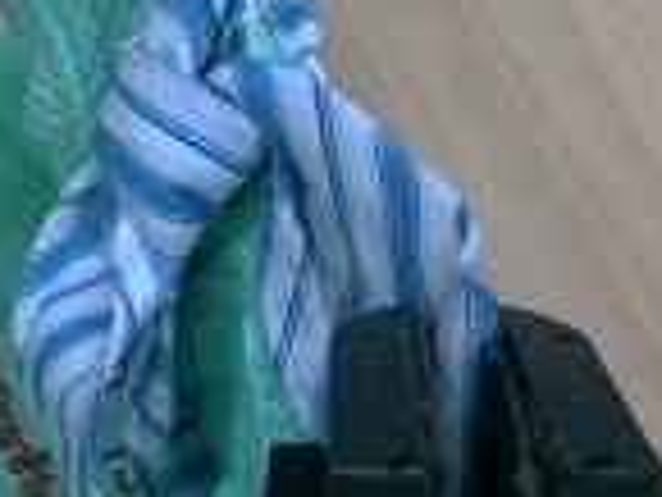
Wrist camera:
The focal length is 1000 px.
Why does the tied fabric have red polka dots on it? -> It doesn't have red polka dots; the fabric is white with blue stripes.
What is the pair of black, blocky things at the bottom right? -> They look like the jaws of the gripper that the camera is mounted on.
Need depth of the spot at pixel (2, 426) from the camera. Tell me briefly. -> About 180 mm from the camera.
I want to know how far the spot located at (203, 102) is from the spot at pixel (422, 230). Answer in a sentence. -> My estimate is 25 mm.
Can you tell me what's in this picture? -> A knotted piece of striped cloth lies over a green textured material on a pale wood-grain surface, with dark gripper jaws around one part of the cloth.
